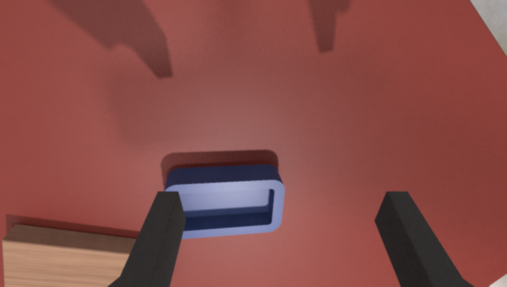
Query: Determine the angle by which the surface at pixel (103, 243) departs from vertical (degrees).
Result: Approx. 0°.
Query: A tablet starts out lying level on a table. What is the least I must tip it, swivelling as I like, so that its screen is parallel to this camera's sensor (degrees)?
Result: Approx. 28°.
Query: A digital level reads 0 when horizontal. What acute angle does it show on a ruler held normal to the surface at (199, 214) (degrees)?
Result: Approx. 89°.
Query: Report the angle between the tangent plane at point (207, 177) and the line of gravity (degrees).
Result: Approx. 0°.
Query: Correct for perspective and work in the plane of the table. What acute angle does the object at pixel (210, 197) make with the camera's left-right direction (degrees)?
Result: Approx. 2°.
